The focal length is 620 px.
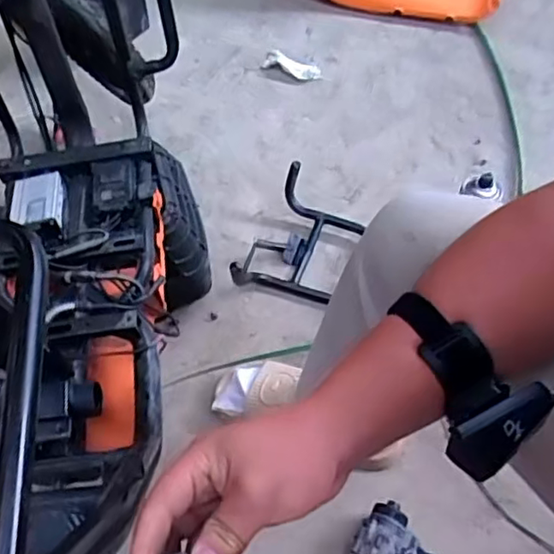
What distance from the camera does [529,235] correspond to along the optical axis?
0.41 m

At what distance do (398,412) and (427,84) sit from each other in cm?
108.6

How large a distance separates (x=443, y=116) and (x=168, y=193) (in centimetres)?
63.8

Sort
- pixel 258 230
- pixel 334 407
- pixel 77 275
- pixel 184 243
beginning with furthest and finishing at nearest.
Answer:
pixel 258 230 > pixel 184 243 > pixel 77 275 > pixel 334 407

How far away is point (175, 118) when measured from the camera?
4.334ft

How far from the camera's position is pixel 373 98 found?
1310 mm

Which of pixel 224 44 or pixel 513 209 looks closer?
pixel 513 209

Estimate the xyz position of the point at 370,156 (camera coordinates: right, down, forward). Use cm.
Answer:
(18.4, -24.3, 125.1)

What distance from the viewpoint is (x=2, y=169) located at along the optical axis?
86.7 cm

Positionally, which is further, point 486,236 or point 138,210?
point 138,210

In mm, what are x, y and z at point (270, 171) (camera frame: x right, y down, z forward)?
(-16, -216, 1257)

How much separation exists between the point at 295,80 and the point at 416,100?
0.26m

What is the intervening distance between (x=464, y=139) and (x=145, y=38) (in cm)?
76.3

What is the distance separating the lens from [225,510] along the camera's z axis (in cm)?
35.8

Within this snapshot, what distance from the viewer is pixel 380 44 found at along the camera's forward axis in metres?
1.39

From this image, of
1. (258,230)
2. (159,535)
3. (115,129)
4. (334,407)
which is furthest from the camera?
(115,129)

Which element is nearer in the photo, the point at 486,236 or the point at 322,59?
the point at 486,236

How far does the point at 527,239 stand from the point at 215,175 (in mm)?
915

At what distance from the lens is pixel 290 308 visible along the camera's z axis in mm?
1081

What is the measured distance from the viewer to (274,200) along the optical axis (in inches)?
47.82

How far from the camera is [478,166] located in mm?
1243

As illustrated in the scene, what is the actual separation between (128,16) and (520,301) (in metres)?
1.22

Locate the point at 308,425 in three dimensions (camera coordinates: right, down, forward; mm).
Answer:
(18, 89, 375)
